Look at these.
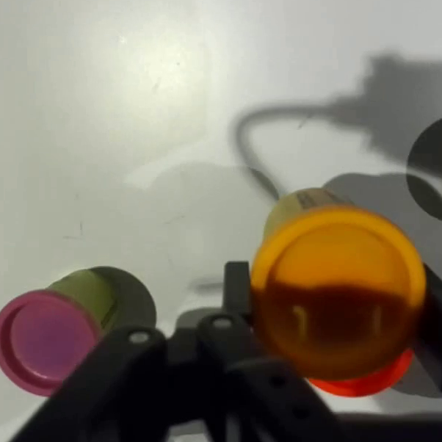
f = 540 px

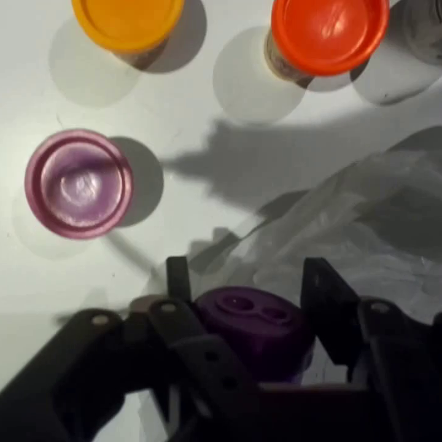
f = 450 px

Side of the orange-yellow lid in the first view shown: right.
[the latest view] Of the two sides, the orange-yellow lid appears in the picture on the left.
